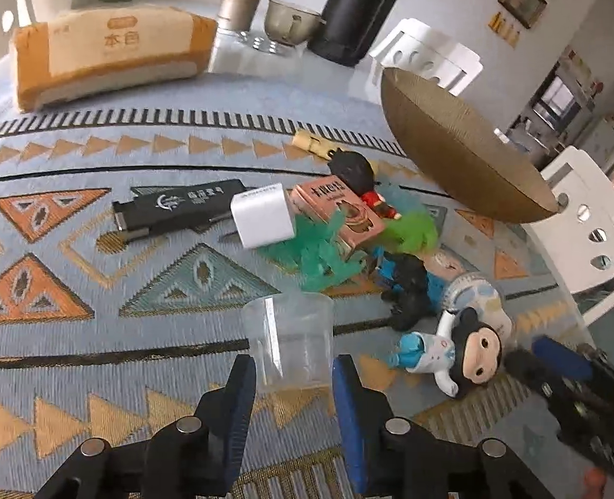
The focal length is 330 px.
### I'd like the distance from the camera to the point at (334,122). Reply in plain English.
13.4 inches, roughly.

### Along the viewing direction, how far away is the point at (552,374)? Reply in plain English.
5.3 inches.

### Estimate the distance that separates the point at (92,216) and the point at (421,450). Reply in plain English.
approx 7.4 inches

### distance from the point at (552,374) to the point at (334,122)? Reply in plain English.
I get 12.3 inches.

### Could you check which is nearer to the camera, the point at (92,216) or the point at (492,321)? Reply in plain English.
It's the point at (92,216).

